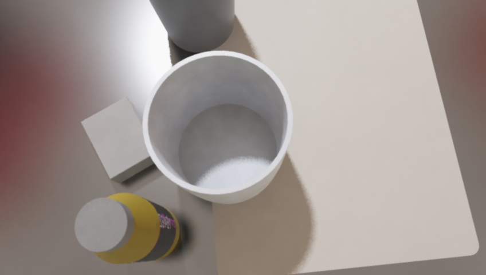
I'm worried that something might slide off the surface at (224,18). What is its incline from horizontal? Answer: 87°.
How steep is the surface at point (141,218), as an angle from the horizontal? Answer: 67°.
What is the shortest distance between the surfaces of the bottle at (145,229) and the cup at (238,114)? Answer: 0.8 in.
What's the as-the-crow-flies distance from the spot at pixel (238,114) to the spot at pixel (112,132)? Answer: 4.3 in.
